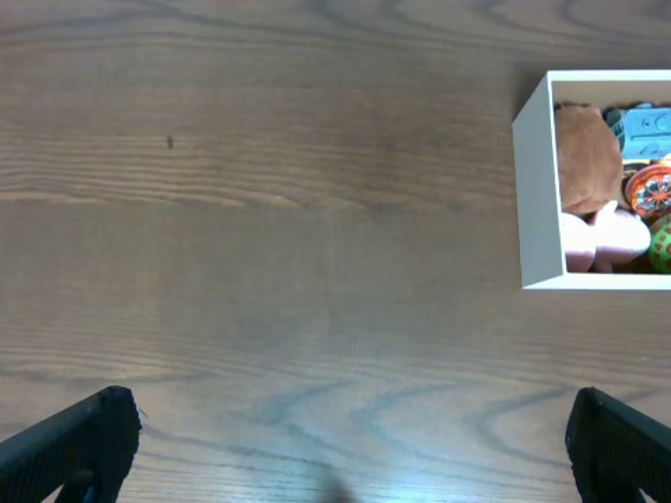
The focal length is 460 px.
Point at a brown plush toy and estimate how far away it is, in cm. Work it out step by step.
Position in the image: (590, 168)
Edge pixels: (585, 106), (594, 212)
Apparent span = √((594 - 585)² + (212 - 106)²) = 106 px
Actual span ≈ 9.9 cm
Distance = focal length · actual span / apparent span = 460 · 9.9 / 106 = 43.0 cm
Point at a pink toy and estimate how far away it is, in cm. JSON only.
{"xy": [603, 243], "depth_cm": 43.1}
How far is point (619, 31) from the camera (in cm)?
52.1
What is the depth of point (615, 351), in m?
0.46
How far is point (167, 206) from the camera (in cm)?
50.2
